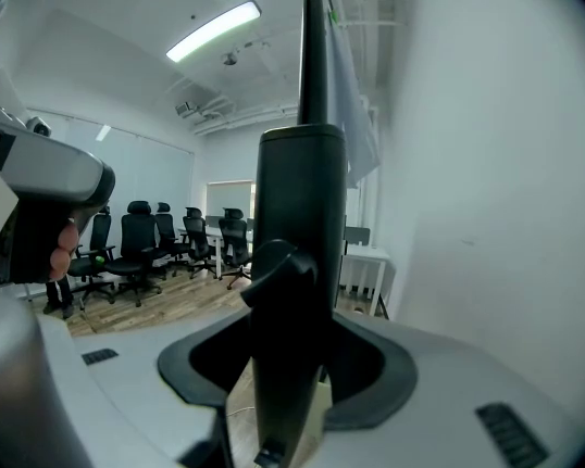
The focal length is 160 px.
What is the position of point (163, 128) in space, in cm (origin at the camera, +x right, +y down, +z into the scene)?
(-245.7, -203.3, 228.6)

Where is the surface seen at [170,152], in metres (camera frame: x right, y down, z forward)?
(-2.405, -1.616, 2.549)

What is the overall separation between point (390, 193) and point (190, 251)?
3.270 m

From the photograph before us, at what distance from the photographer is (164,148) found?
242.4 cm

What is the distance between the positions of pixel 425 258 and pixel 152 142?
13.697 ft

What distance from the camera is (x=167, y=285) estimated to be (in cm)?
208.1

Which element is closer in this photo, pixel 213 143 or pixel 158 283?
pixel 158 283

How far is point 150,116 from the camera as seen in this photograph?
6.487ft

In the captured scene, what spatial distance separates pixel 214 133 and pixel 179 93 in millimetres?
1162

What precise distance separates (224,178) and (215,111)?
1.422 meters

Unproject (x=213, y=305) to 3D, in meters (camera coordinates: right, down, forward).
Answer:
(-0.979, 0.907, 1.831)

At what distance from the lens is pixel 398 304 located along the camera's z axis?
4.837ft

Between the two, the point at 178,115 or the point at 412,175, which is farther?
the point at 178,115

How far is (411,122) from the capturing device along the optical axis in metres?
1.247

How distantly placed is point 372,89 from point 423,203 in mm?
2349

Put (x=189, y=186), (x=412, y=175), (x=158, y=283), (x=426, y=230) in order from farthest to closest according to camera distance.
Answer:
(x=189, y=186)
(x=158, y=283)
(x=412, y=175)
(x=426, y=230)

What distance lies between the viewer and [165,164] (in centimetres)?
252.4

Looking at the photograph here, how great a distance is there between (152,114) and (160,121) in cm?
19.8

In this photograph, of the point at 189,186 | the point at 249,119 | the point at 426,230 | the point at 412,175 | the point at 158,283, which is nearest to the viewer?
the point at 426,230

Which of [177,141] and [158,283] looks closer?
[158,283]

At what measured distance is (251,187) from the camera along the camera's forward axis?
317.5cm

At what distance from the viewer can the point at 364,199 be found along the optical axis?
2.381 m

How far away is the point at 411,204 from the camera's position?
4.576 ft
